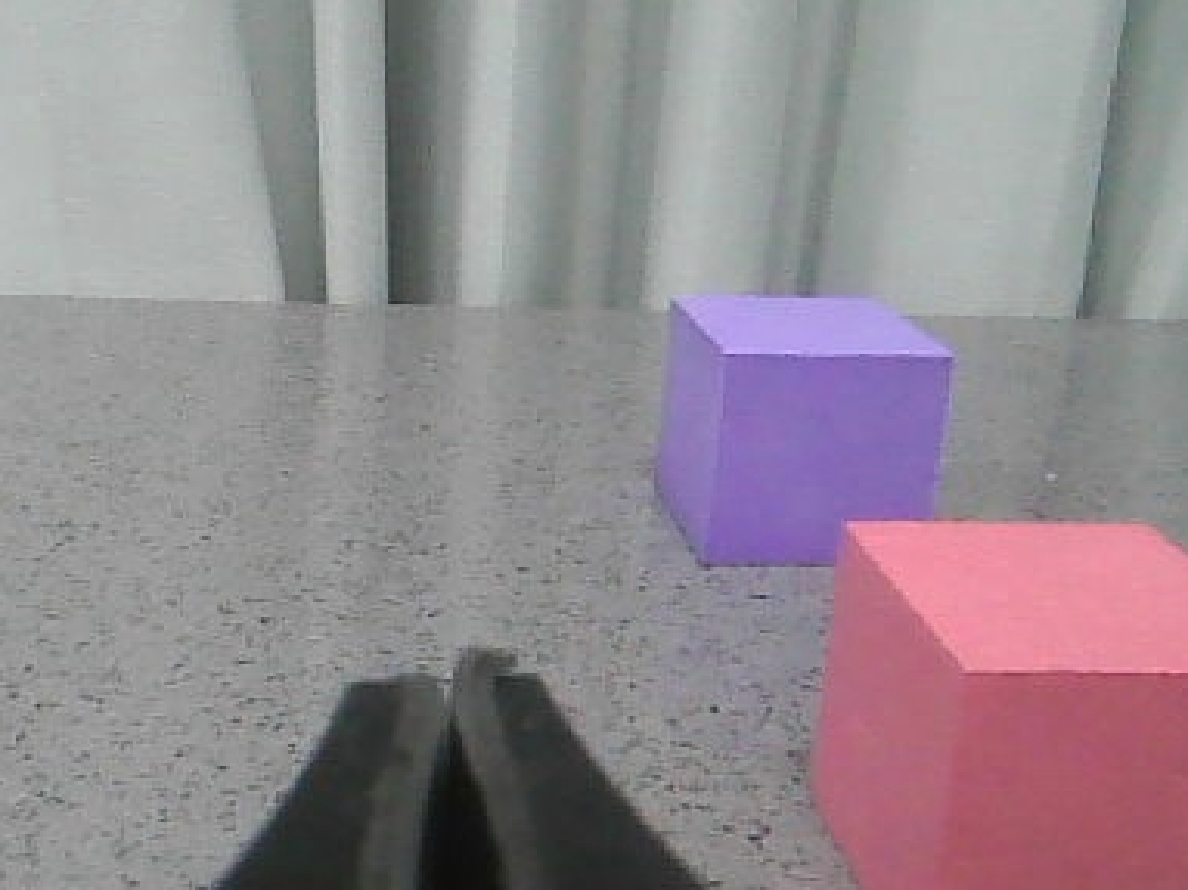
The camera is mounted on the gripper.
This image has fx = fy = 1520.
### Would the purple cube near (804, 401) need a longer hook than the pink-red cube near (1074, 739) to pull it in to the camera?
Yes

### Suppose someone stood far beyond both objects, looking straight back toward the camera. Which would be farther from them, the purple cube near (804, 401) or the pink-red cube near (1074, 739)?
The pink-red cube

